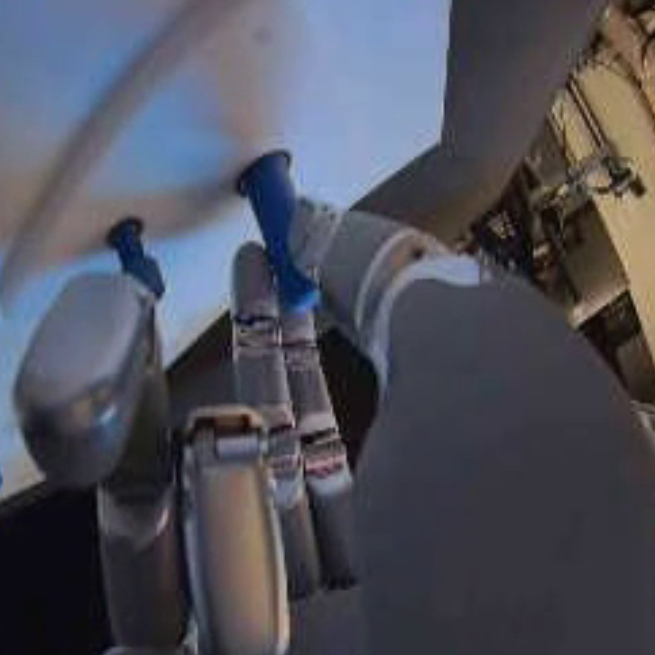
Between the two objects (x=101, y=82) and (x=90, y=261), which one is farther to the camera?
(x=90, y=261)

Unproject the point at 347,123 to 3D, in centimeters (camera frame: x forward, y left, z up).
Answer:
(14.1, -0.7, 6.7)

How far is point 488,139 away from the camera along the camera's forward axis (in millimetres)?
262

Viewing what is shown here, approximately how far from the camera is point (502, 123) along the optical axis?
24.4cm

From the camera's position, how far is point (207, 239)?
14.8 cm

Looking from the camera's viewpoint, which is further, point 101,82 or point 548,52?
point 548,52

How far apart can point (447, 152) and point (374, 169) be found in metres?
0.080

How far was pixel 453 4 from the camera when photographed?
4.24 inches

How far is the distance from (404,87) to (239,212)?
0.080 metres

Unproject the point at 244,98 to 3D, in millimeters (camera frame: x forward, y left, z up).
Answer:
(96, 24, 52)

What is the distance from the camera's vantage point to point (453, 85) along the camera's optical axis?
16.1 centimetres

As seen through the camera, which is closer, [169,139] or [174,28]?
[174,28]

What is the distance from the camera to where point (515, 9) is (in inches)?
4.85

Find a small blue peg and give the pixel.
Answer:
(269,212)

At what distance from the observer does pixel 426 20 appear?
0.110 meters

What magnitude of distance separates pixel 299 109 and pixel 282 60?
23mm

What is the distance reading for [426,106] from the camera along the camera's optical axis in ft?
0.544

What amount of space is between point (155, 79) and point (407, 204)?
0.247m
